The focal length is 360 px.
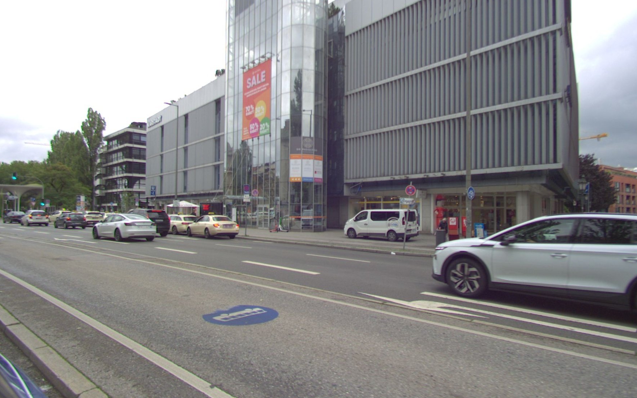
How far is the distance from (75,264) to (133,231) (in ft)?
29.4

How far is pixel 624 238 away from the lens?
5.72 metres

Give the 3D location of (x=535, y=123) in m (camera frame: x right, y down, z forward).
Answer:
(13.39, -4.52, 22.74)

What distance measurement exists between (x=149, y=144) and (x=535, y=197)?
68.9 meters

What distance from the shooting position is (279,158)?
105 ft

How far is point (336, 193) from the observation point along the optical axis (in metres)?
34.7

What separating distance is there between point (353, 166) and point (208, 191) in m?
28.5

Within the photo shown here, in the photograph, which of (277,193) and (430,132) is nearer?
(430,132)

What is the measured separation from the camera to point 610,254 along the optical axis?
18.1ft

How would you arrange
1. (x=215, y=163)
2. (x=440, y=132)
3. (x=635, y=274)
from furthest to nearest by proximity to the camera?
(x=215, y=163) > (x=440, y=132) > (x=635, y=274)

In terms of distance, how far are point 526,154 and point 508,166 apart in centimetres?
118

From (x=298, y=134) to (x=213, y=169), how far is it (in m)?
26.0

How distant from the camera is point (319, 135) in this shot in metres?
36.0

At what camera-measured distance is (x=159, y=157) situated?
6898 cm

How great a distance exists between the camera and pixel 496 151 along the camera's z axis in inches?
932

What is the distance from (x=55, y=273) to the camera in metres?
7.30

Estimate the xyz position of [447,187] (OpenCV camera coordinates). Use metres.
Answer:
(9.46, -0.84, 26.83)

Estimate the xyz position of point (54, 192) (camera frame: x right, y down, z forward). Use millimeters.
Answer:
(-44483, -981, 59286)

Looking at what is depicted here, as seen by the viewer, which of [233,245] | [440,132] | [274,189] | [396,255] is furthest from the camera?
[274,189]

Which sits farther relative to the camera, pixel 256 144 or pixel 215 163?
pixel 215 163

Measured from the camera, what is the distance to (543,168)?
70.9 feet

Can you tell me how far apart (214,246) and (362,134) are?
19.5 meters
